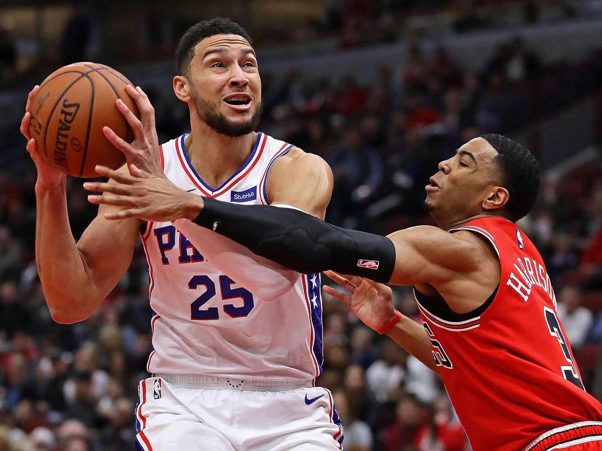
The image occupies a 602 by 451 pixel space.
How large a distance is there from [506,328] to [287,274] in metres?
1.01

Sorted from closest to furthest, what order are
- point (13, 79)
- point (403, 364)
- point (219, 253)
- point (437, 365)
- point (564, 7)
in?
point (219, 253), point (437, 365), point (403, 364), point (564, 7), point (13, 79)

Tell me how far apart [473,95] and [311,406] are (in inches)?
789

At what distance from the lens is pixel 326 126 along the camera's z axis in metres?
29.3

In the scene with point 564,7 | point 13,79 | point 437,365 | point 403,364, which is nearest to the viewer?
point 437,365

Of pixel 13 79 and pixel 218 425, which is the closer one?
pixel 218 425

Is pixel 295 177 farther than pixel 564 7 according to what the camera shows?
No

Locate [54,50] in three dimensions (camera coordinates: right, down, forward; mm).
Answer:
(-6984, -4951, 48040)

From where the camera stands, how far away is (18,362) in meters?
23.9

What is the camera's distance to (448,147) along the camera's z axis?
82.8 ft

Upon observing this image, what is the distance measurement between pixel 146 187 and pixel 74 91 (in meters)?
0.80

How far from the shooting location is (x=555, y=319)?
303 inches

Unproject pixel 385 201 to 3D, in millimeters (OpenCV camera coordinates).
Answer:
(1221, -343, 24623)

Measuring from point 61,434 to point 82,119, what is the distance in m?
13.4

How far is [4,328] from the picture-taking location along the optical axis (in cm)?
2676

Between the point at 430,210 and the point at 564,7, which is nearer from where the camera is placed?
the point at 430,210

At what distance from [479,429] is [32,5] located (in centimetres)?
4236

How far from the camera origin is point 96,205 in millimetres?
32536

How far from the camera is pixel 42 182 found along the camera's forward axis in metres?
7.41

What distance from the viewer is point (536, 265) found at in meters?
7.89

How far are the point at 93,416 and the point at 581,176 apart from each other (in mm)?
8167

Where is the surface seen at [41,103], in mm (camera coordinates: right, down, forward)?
(-1068, -501, 6990)

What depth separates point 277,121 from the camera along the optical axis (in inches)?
1348
